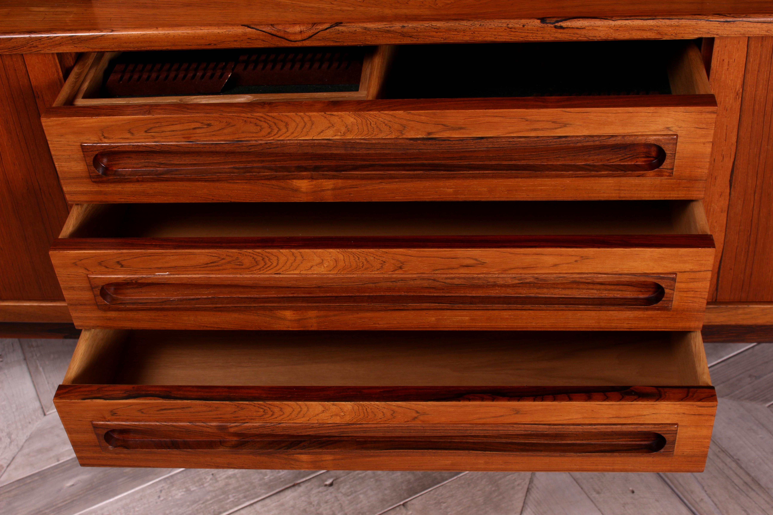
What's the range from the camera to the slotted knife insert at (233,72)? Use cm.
Around 101.4 centimetres
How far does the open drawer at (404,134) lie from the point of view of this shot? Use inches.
Around 35.2 inches
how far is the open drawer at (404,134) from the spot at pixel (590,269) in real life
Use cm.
Around 19.4 centimetres
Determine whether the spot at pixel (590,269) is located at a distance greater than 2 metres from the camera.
No
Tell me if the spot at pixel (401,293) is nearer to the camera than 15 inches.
No
